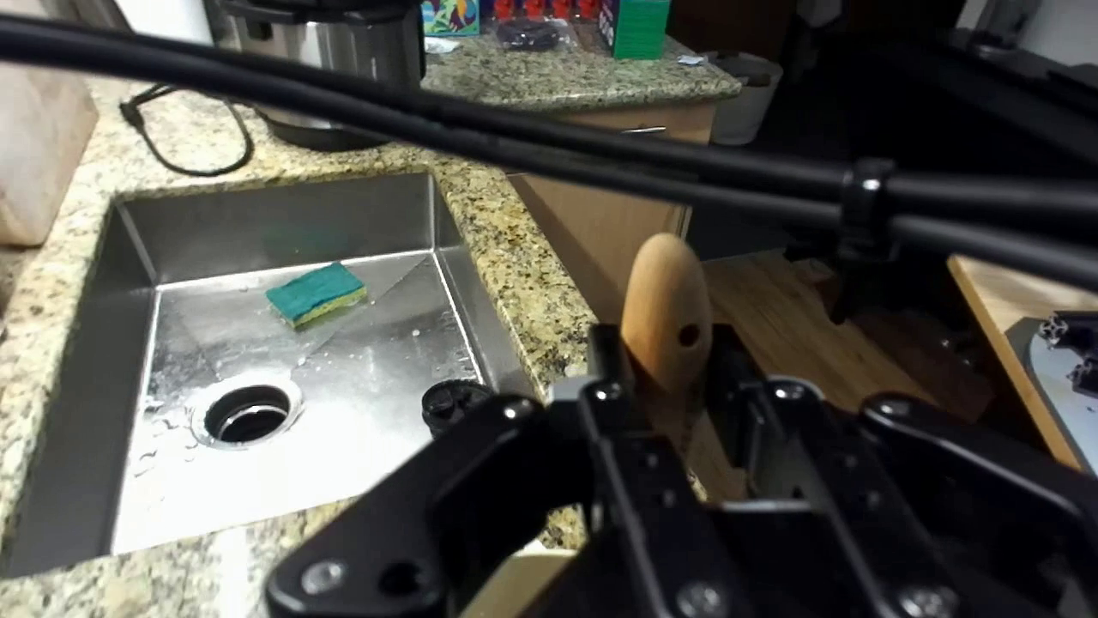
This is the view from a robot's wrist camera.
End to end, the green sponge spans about 11.1 cm.
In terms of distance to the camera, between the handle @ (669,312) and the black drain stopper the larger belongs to the black drain stopper.
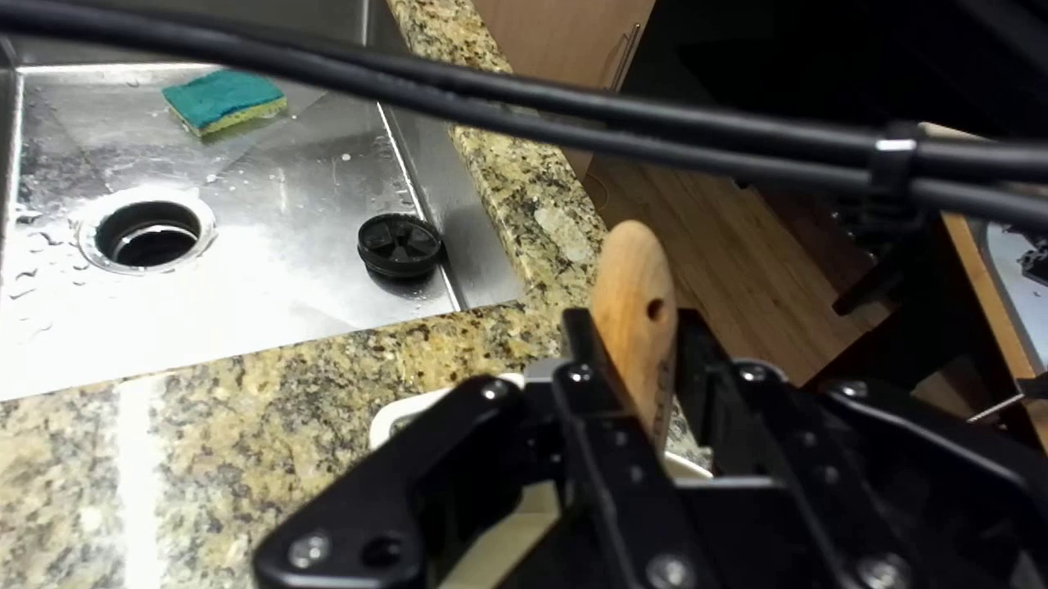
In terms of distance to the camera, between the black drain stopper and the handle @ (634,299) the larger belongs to the black drain stopper.
